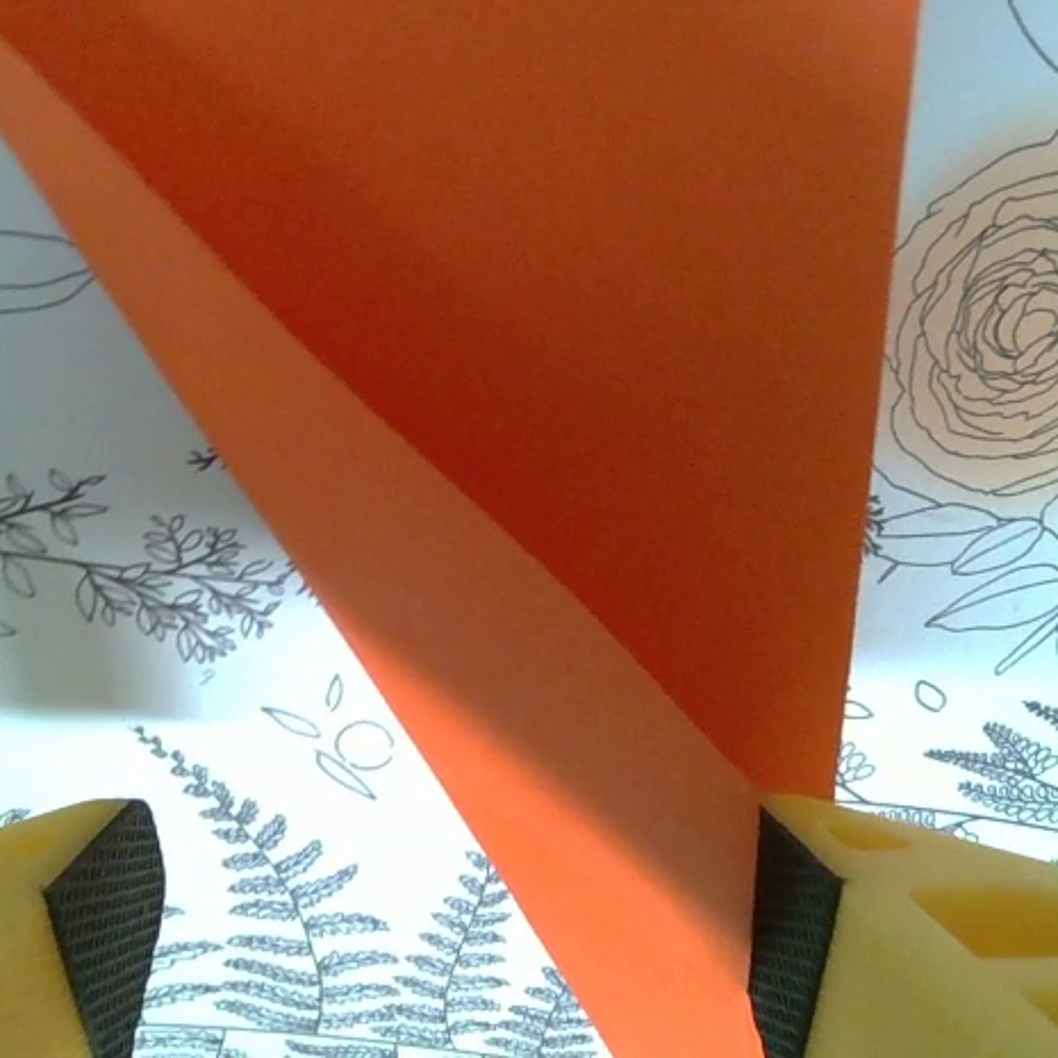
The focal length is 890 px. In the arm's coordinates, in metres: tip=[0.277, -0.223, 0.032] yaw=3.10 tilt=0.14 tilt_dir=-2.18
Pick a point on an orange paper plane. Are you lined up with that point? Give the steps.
Orange paper plane: pixel (554, 333)
Spot straight below the gripper: (430, 750)
Gap right in the picture ≈ 0.014 m
Gap up in the picture ≈ 0.050 m
Picture right, in the arm's axes = (cos(yaw), sin(yaw)) = (cos(3.10), sin(3.10)) = (-0.999, 0.042)
Picture up, in the arm's axes = (-sin(yaw), cos(yaw)) = (-0.042, -0.999)
Move = gap right × picture right + gap up × picture up = 0.014 × (-0.999, 0.042) + 0.050 × (-0.042, -0.999) = (-0.016, -0.049) m
Goal = tip + move = (0.277, -0.223) + (-0.016, -0.049) = (0.261, -0.272) m
Distance to move = √((-0.016)² + (-0.049)²) = 0.052 m
Lined up (within 0.02 m)? 0.052 ≥ 0.02, so no
